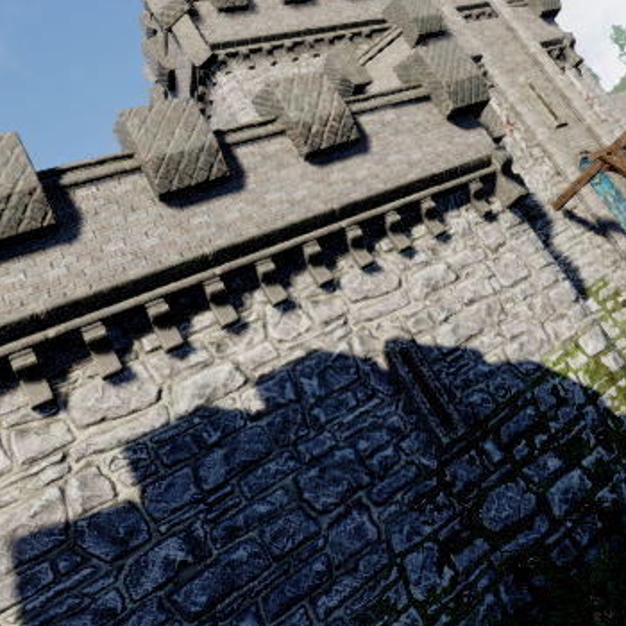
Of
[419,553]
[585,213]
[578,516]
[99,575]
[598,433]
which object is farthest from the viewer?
[585,213]

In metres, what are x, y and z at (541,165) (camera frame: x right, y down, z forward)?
(8.52, -5.52, 19.82)

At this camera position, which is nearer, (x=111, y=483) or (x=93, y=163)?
(x=111, y=483)

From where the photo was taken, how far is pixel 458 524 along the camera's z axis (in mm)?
10275

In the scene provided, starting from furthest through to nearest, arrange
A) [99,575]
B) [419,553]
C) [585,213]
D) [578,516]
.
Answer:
[585,213], [578,516], [419,553], [99,575]

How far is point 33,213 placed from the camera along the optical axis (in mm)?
10021

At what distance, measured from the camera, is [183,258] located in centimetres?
1056

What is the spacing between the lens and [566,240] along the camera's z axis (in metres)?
18.8

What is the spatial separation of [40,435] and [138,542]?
7.16ft

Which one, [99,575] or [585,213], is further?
[585,213]

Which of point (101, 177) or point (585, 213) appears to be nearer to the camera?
point (101, 177)

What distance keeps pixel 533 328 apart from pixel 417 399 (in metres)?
3.41

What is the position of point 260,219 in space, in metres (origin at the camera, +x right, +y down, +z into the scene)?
(-0.95, -1.86, 11.24)

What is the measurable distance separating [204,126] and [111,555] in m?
7.31

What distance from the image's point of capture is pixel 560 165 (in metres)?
19.5

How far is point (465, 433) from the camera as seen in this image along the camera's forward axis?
35.6 ft

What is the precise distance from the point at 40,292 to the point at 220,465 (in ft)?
13.0

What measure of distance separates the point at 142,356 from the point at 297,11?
19.9 meters

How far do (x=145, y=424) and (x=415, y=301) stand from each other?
215 inches

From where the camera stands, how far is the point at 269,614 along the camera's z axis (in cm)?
929

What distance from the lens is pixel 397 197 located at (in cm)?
1227

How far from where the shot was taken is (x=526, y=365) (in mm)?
11768

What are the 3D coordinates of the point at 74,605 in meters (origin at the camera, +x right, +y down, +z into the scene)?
(-3.11, 3.89, 8.96)
